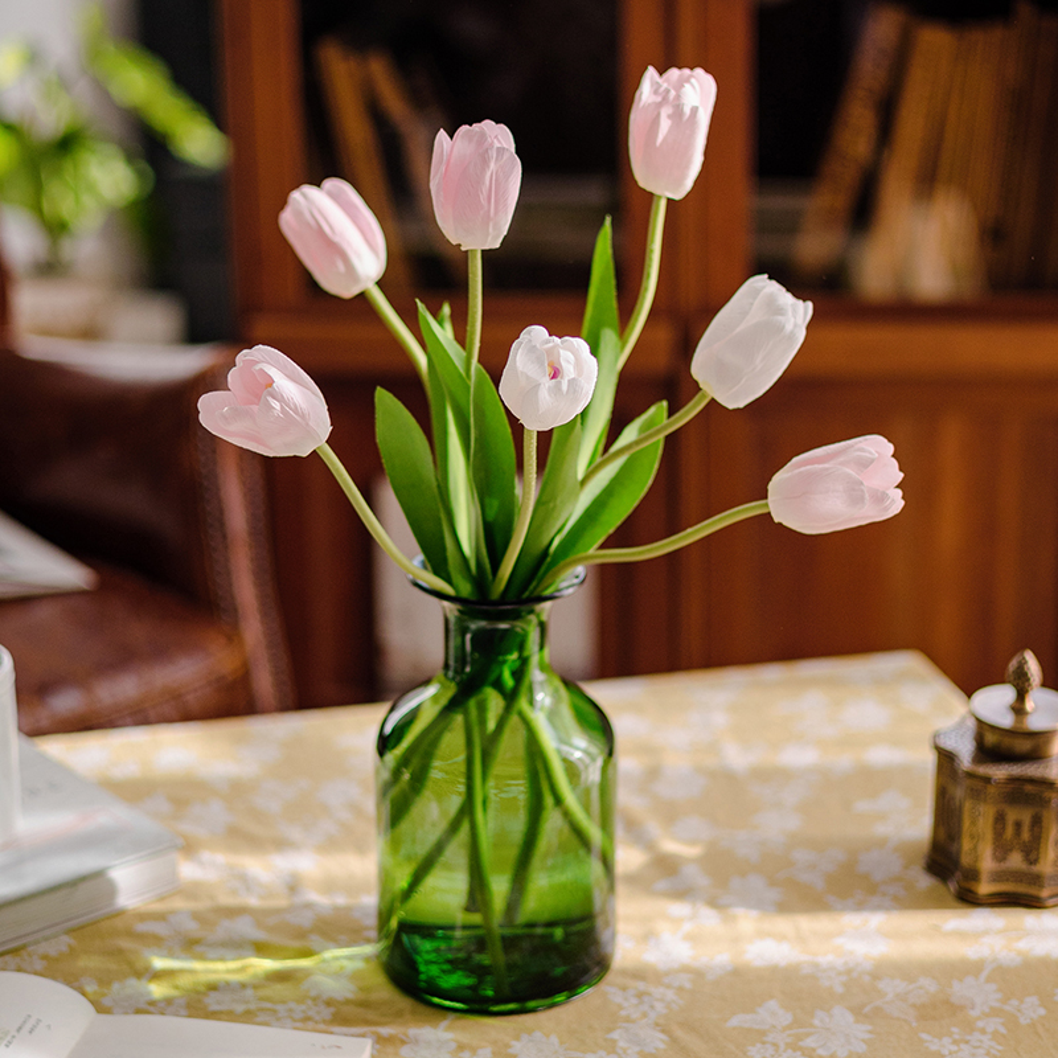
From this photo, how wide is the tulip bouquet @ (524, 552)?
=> 31.4 centimetres.
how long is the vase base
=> 10.4 centimetres.
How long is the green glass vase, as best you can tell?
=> 18.7 centimetres.
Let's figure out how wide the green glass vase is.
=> 10.5 centimetres.
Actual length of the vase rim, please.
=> 7.6 centimetres.
